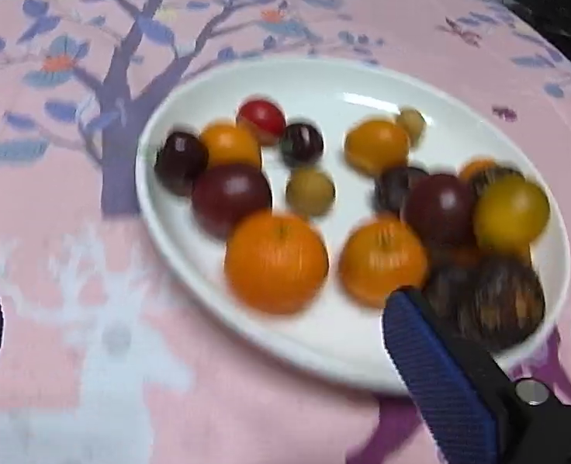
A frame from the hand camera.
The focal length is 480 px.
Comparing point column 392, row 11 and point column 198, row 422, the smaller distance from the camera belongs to point column 198, row 422.
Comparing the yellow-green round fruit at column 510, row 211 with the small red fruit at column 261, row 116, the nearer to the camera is the yellow-green round fruit.
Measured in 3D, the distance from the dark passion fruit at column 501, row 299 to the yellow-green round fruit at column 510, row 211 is 40 mm.
